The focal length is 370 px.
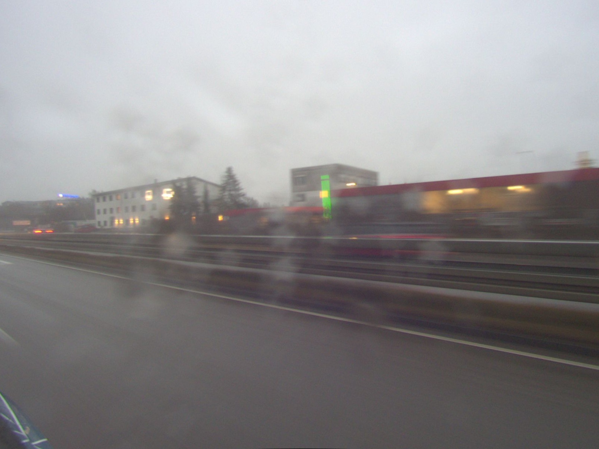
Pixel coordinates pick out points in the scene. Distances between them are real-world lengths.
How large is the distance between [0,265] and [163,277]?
1085 cm

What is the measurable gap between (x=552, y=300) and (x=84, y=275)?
12685mm

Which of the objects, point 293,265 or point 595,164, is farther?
point 595,164

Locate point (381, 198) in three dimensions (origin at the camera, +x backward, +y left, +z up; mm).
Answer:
(-23548, -5186, 1631)

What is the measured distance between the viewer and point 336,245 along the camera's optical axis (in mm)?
7363

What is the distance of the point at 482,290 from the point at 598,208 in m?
15.3

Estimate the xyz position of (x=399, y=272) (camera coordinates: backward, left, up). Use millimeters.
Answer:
(-6371, -1712, -799)

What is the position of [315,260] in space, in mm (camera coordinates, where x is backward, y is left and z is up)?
(-7797, -325, -722)

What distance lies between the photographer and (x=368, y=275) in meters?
6.73

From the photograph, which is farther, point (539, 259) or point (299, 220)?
point (299, 220)

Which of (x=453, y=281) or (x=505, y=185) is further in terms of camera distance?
(x=505, y=185)

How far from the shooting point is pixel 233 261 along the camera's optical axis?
9268 millimetres

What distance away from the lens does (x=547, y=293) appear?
4.79m

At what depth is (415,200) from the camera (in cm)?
2324

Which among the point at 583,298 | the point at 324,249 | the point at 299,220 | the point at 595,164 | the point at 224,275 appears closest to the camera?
the point at 583,298

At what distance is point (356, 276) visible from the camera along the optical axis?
6.78m

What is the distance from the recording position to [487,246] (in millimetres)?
5483

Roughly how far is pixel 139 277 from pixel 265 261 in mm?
5116

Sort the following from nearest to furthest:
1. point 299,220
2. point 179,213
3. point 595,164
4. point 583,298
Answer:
point 583,298 < point 299,220 < point 595,164 < point 179,213

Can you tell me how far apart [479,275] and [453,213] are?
56.5ft

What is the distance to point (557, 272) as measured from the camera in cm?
534

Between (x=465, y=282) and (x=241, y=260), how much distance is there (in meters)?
5.24

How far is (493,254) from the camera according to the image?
542cm
